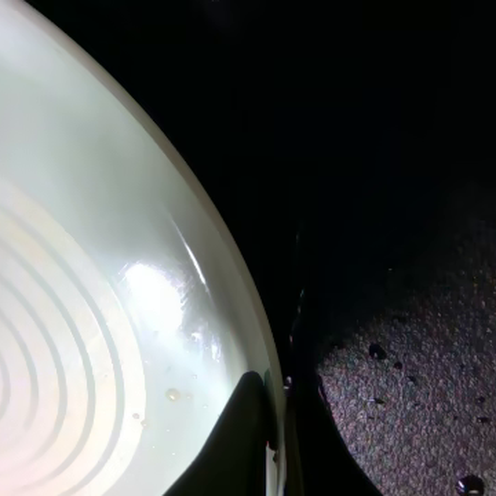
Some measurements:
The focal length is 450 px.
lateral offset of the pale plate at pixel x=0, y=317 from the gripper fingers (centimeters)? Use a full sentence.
With respect to the gripper tips, the lateral displacement of the pale plate at pixel x=0, y=317 is 6.1 centimeters left.

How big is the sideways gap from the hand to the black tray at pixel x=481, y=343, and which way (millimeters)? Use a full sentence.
The lateral offset of the black tray at pixel x=481, y=343 from the gripper fingertips is 43 millimeters right.

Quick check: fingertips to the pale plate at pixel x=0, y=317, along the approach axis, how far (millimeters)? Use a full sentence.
The along-axis distance from the fingertips to the pale plate at pixel x=0, y=317 works out to 13 millimeters.

